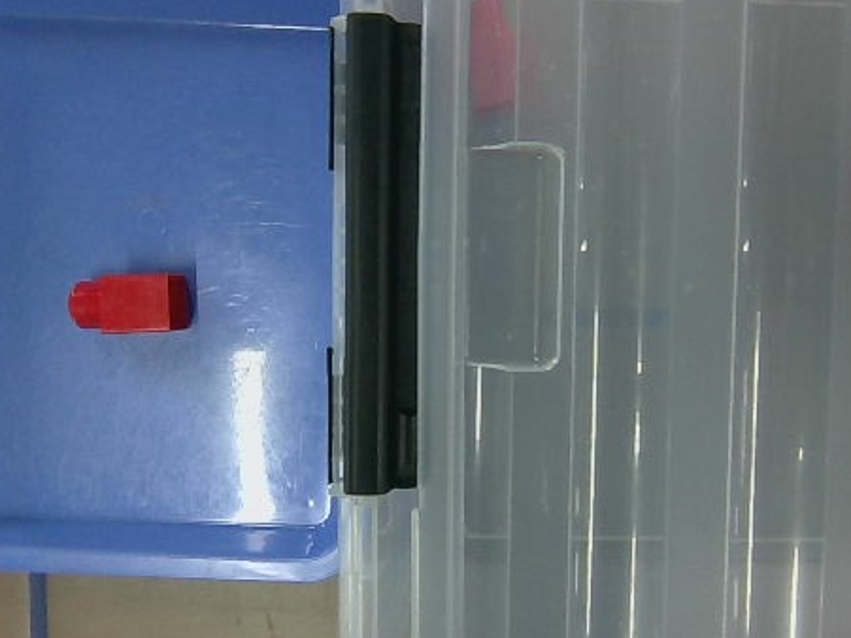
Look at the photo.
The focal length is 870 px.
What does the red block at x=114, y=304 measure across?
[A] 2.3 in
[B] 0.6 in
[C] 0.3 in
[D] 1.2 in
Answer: D
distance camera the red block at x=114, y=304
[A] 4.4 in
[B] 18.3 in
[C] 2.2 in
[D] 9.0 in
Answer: B
